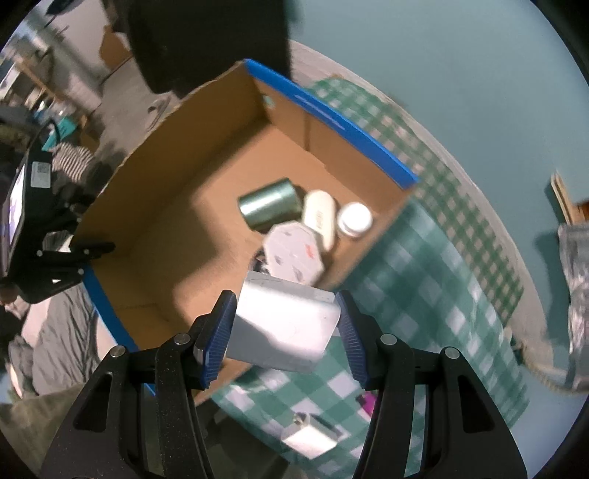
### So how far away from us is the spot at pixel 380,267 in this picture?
10.2 inches.

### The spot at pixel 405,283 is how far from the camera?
10.0 inches.

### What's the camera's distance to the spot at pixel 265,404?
9.4 inches.

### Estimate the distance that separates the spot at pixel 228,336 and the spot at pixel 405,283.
9.5 inches.

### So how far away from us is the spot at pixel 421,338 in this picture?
9.5 inches.

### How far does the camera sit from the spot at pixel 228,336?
3.6 inches.

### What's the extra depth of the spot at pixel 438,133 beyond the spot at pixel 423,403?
12.6 inches.

